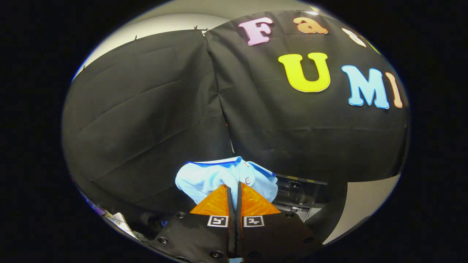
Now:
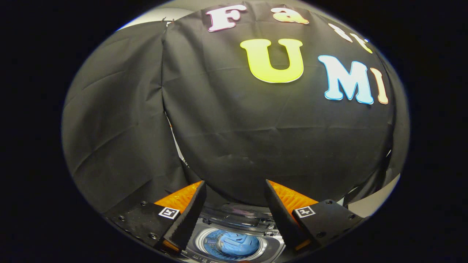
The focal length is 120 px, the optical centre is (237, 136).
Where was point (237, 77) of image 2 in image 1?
[280, 88]
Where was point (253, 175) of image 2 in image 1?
[290, 167]
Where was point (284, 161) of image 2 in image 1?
[316, 156]
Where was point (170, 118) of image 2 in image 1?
[227, 119]
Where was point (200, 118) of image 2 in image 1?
[251, 119]
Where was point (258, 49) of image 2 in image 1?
[293, 63]
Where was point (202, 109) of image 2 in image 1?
[253, 112]
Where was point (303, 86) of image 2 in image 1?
[331, 94]
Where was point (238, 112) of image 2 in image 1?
[282, 115]
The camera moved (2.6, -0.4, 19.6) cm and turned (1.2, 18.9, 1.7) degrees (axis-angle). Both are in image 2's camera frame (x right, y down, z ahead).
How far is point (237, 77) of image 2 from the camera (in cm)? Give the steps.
Match in image 1: (280, 88)
Lens distortion: too large to triangulate
Depth by eye ≈ 55.4 cm
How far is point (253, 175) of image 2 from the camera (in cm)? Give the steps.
Match in image 1: (290, 167)
Lens distortion: too large to triangulate
Depth by eye ≈ 77.0 cm
